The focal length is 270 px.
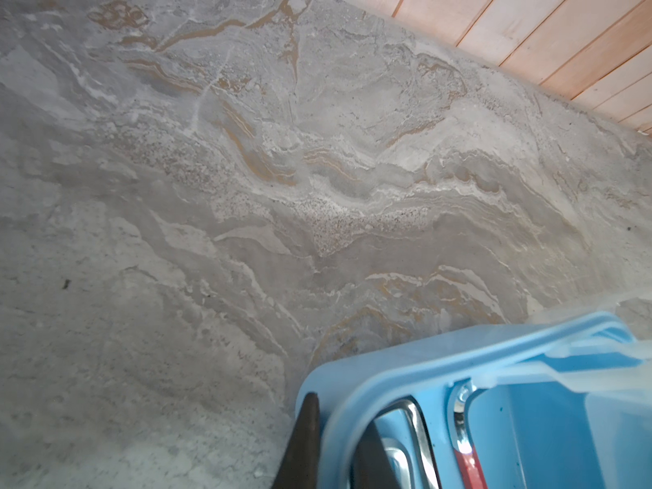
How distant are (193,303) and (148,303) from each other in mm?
18

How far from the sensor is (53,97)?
0.420ft

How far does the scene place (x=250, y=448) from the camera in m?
0.123

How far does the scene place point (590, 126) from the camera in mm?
314

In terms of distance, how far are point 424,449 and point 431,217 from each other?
0.431 feet

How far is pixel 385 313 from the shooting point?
163mm

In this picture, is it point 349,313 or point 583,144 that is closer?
point 349,313

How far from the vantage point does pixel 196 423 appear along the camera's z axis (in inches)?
4.66

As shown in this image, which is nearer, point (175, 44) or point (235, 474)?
point (235, 474)

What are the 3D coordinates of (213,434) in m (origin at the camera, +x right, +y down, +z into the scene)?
(-0.049, 0.078, 0.120)

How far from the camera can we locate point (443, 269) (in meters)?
0.186

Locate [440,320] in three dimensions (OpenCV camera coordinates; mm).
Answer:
(75, 47, 176)

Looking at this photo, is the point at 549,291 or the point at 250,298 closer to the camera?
the point at 250,298

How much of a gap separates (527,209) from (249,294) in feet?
0.797

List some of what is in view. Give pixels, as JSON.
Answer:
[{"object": "box", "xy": [417, 364]}]

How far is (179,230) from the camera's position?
133 mm

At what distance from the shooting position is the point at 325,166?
17.0cm

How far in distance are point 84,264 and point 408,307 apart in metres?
0.164
